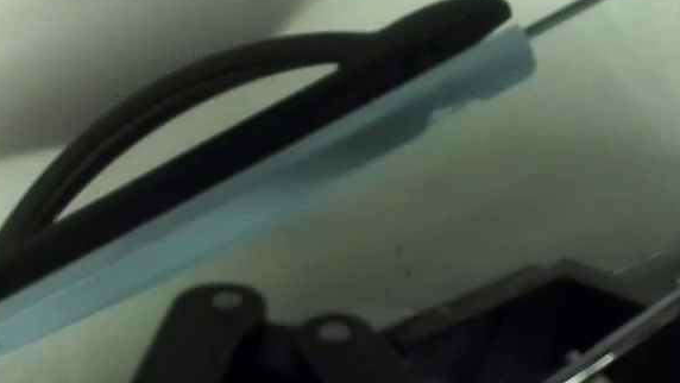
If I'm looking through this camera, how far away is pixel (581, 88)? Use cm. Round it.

Approximately 23 centimetres.

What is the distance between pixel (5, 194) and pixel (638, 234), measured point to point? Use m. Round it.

They're about 0.19 metres apart.

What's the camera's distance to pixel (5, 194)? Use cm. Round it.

The depth is 21 centimetres.

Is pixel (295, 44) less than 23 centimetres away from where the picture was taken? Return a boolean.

true

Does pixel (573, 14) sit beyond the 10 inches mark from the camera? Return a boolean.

false

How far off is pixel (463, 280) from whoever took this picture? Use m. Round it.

Somewhere near 0.27 metres.

